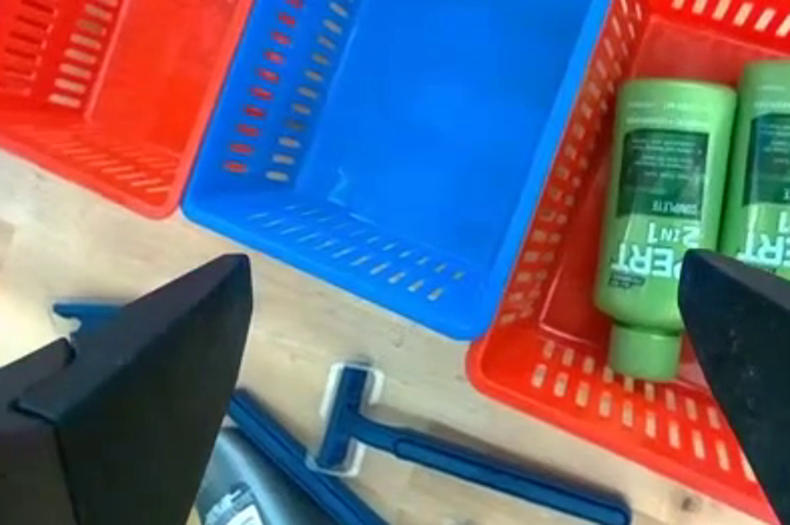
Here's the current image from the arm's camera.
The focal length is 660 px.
Measured against the claw, the green bottle at column 674, row 113 lies right.
In the wrist camera image, the vertical offset of the green bottle at column 674, row 113 from the gripper's pointing line is 0.2 cm up.
The green bottle at column 674, row 113 appears at a camera distance of 20.9 cm.
